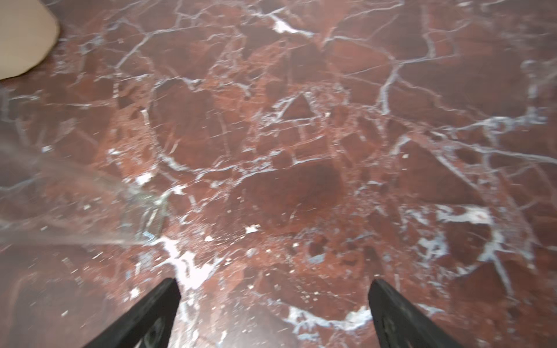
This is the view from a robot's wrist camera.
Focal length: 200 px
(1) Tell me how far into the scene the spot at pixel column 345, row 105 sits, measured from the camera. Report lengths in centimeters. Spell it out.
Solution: Twenty-six centimetres
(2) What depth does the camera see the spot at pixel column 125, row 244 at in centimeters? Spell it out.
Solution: Twenty-three centimetres
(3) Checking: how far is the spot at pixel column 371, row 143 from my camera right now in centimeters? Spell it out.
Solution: Twenty-four centimetres
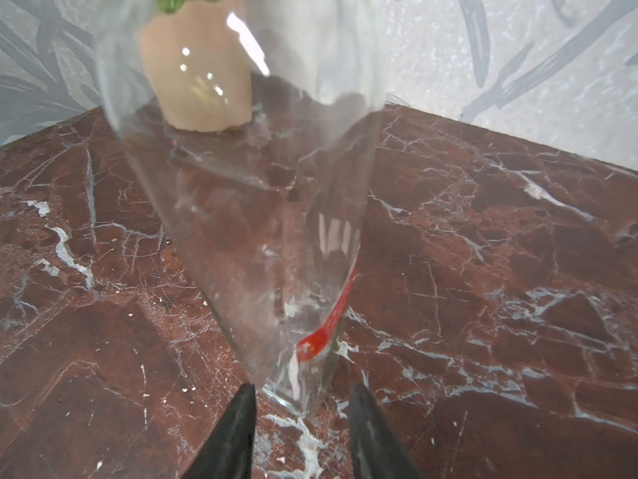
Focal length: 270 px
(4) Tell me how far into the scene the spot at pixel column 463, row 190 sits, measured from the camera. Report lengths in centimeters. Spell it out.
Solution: Thirty-two centimetres
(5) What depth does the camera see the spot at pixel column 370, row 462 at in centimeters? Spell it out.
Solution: Seven centimetres
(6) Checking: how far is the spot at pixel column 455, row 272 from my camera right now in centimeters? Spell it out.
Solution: Twenty-five centimetres
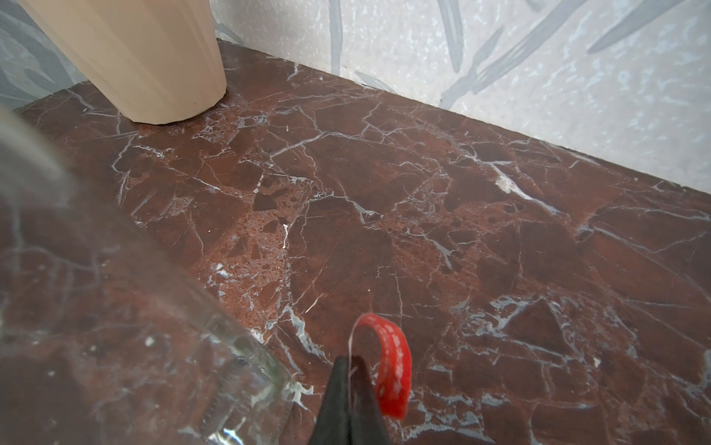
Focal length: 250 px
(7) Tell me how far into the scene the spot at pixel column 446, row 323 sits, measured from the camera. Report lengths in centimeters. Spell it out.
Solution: Nineteen centimetres
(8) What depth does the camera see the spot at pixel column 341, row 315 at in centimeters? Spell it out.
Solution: Twenty centimetres
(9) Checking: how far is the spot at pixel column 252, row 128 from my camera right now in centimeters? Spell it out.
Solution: Thirty-five centimetres
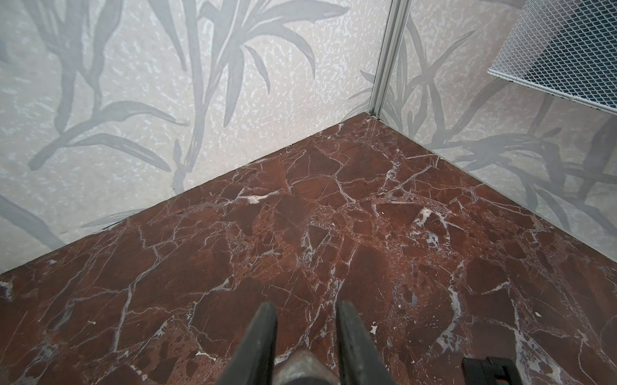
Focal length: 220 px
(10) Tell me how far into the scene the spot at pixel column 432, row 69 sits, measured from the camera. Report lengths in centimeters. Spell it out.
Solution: Fifty-five centimetres
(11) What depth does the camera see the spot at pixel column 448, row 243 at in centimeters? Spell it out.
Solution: Thirty-nine centimetres
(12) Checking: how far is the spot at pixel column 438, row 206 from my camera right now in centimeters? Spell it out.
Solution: Forty-four centimetres
